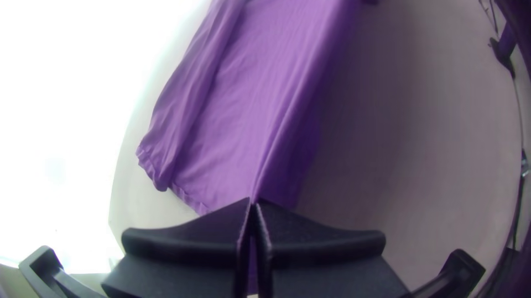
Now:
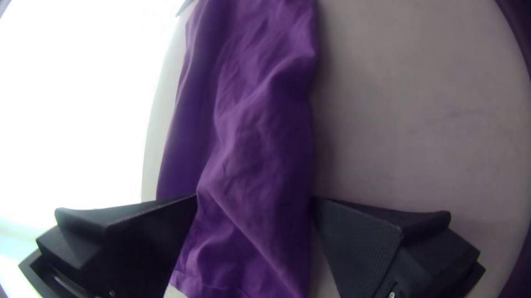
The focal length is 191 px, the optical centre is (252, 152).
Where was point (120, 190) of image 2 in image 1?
[117, 110]
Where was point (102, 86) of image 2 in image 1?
[131, 14]
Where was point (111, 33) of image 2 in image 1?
out of view
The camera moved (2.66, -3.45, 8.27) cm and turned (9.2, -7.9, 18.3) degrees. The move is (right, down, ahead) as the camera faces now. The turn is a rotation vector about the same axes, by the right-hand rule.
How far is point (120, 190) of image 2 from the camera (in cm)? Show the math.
In image 1: (117, 110)
Lens distortion: too large to triangulate
Depth by eye: about 46.3 cm
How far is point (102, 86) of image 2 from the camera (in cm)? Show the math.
In image 1: (131, 14)
Lens distortion: too large to triangulate
Depth by eye: about 42.7 cm
